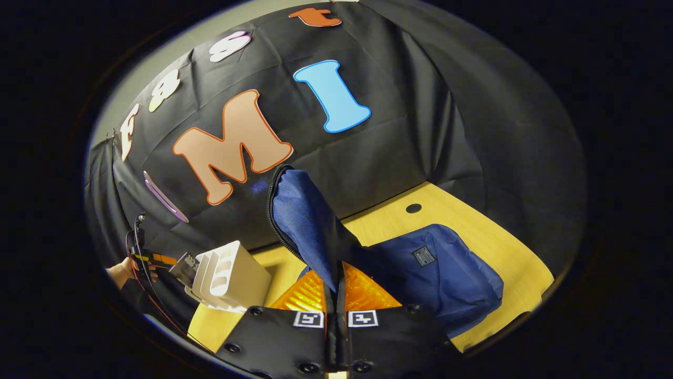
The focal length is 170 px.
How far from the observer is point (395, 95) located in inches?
17.58

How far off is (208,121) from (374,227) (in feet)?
2.235

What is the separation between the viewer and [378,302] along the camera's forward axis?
0.254ft

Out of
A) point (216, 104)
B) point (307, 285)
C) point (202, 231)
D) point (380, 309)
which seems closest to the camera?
point (380, 309)

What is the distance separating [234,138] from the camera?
0.421 meters

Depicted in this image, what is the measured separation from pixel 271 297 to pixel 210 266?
0.284m

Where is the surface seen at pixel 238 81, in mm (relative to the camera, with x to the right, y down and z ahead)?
(-325, -425, 359)

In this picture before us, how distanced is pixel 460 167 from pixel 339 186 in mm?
505

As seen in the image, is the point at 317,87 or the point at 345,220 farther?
the point at 345,220

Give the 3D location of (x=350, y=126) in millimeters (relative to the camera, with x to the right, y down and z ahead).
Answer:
(44, -233, 470)

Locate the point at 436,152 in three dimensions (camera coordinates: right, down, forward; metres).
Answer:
(0.386, -0.183, 0.550)

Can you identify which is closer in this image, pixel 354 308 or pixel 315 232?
pixel 354 308

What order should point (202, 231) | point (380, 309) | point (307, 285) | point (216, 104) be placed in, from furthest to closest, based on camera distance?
point (202, 231) > point (216, 104) > point (307, 285) > point (380, 309)

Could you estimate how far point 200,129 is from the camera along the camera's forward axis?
1.239ft

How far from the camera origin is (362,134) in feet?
1.586

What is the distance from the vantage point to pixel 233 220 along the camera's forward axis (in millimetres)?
544

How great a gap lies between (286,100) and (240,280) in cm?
61.0

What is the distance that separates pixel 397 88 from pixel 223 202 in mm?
758

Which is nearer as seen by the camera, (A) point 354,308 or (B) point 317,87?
(A) point 354,308

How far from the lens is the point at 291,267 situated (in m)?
0.513

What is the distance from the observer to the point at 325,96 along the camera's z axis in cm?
42.8

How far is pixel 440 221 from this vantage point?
41.4 cm

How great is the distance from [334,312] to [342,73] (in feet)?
2.037
